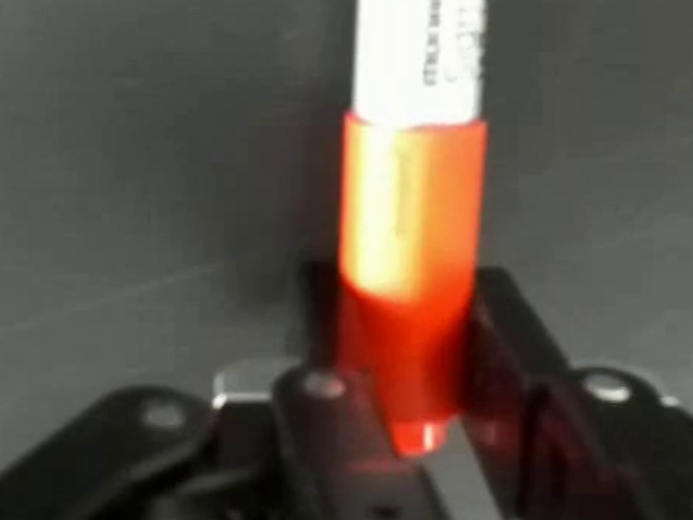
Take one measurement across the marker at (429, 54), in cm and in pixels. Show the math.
Real span: about 1.6 cm
Edge pixels: (356, 50), (480, 57)
Apparent span = sqrt((480 - 356)^2 + (57 - 50)^2) = 124 px
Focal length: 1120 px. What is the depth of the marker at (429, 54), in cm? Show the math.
Depth = focal length * real span / apparent span = 1120 * 1.6 / 124 = 14.5 cm
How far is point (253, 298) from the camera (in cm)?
17.6
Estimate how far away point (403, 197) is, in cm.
15.2
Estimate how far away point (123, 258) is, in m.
0.170
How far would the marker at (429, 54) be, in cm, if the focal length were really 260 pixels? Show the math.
Depth = focal length * real span / apparent span = 260 * 1.6 / 124 = 3.4 cm
